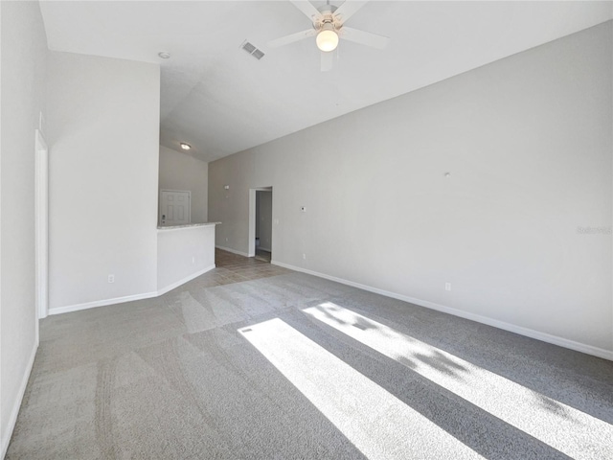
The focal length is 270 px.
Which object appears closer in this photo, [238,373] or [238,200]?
[238,373]

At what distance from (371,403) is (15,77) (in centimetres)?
326

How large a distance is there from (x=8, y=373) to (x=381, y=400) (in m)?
2.36

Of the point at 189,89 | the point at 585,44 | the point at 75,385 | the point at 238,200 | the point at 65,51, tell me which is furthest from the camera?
the point at 238,200

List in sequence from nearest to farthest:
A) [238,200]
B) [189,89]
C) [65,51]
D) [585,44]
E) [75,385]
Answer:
[75,385], [585,44], [65,51], [189,89], [238,200]

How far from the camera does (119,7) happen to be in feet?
9.21

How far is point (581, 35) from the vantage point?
105 inches

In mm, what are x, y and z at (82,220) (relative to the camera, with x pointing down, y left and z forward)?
(-118, 2901, 3537)

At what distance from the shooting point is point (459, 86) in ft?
11.5

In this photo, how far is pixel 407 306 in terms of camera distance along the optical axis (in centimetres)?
390

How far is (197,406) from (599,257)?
3728mm

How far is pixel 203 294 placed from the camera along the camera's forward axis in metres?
4.27

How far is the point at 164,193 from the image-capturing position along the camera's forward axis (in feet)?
29.1

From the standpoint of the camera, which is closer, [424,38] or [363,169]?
[424,38]

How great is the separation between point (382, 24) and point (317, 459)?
376 centimetres

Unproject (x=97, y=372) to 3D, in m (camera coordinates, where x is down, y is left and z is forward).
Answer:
(1.15, 1.70, 2.21)

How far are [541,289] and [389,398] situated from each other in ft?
7.36

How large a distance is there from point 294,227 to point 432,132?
136 inches

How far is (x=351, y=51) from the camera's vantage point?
3.33m

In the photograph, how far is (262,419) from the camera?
1734mm

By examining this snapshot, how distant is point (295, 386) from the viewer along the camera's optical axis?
2061 mm

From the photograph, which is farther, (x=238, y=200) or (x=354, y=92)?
(x=238, y=200)

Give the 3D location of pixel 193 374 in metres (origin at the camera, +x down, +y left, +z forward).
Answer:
(1.16, 0.91, 2.19)
